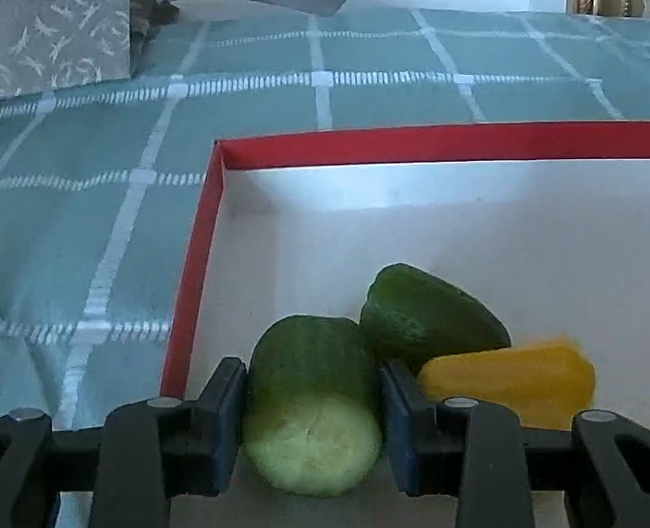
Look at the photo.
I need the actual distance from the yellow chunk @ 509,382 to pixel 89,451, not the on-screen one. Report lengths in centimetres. Around 10.0 cm.
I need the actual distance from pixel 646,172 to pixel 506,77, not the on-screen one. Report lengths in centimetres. Around 15.2 cm.
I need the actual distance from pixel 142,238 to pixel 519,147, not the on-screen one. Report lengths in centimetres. Around 16.5 cm.
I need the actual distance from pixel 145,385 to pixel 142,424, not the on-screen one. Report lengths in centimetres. Around 10.5 cm.
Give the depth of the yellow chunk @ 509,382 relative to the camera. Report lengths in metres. About 0.150 m from the camera.
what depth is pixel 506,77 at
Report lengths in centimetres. The camera is 39.0 cm from pixel 506,77.
